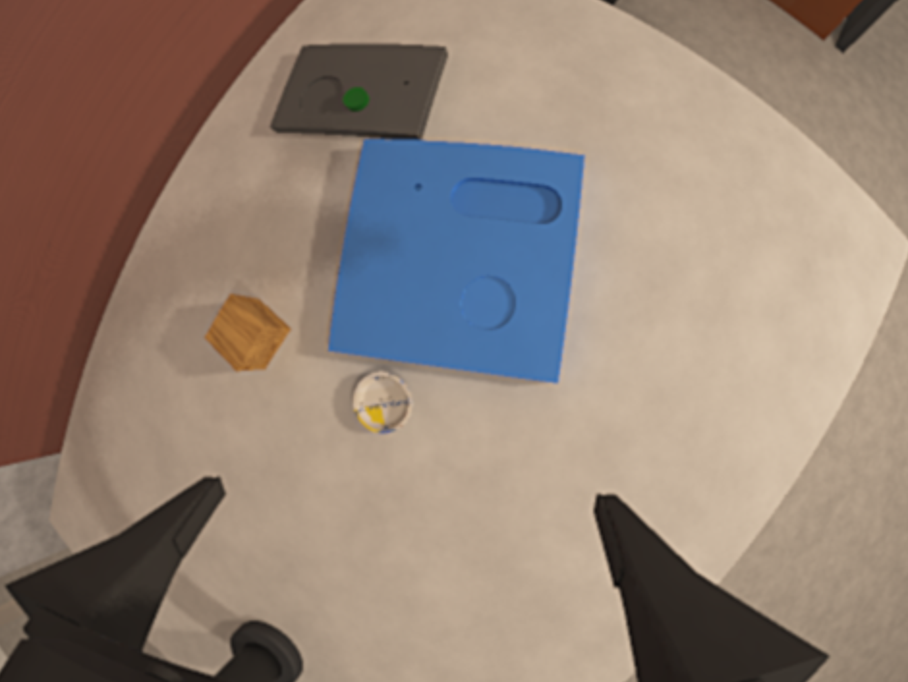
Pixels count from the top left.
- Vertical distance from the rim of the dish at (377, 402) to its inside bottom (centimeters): 1.0 cm
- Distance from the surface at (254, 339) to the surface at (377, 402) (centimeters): 12.0 cm
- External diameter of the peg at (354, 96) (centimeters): 2.3 cm
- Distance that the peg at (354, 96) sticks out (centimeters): 1.0 cm
